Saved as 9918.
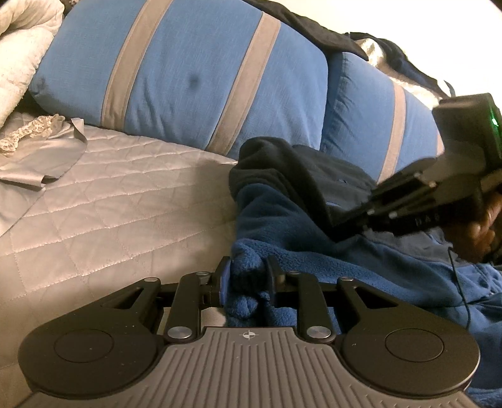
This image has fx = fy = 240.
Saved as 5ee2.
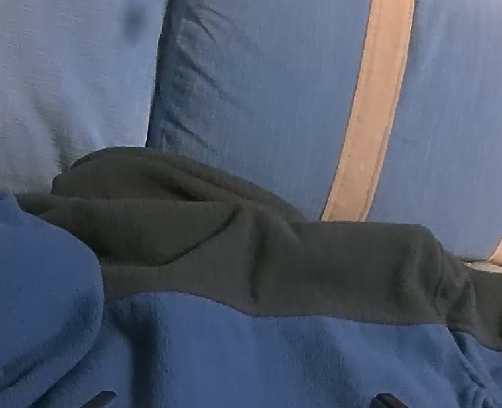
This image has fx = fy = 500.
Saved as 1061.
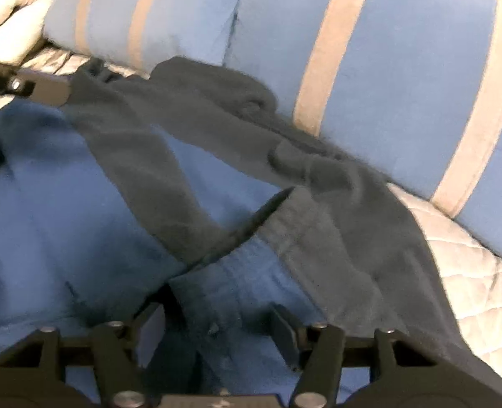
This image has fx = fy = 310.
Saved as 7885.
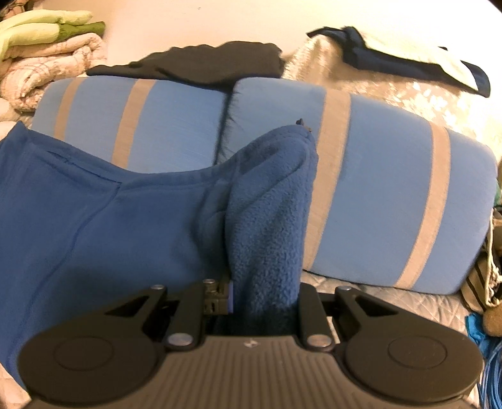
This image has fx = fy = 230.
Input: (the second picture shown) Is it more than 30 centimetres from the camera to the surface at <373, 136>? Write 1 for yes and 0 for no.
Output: 1
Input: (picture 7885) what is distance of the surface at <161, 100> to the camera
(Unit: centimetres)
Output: Around 40.8 centimetres
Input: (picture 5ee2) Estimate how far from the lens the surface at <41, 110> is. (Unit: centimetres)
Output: Around 35.2 centimetres
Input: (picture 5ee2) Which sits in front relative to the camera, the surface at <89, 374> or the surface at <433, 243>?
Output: The surface at <89, 374>
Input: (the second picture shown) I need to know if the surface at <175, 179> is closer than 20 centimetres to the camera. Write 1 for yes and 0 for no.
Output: 0
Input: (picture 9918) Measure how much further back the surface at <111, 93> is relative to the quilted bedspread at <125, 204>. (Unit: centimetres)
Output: Around 7.9 centimetres
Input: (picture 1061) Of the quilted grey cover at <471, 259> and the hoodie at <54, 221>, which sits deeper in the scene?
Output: The quilted grey cover
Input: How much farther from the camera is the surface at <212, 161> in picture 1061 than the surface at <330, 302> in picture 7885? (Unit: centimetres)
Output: 22.5 centimetres
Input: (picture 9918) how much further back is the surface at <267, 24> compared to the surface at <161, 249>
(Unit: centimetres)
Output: Around 17.0 centimetres
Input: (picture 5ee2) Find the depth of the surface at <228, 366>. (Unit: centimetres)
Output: Around 25.5 centimetres
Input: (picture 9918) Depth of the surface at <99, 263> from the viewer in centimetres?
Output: Around 12.7 centimetres
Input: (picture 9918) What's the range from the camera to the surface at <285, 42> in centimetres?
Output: Around 35.4 centimetres
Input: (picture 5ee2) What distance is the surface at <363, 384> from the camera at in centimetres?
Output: Around 27.6 centimetres
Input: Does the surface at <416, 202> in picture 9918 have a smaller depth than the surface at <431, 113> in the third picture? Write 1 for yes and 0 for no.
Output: 1
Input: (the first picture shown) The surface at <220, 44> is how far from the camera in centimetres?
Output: Around 30.7 centimetres
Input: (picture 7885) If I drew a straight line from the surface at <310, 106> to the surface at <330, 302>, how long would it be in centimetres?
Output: Around 34.6 centimetres
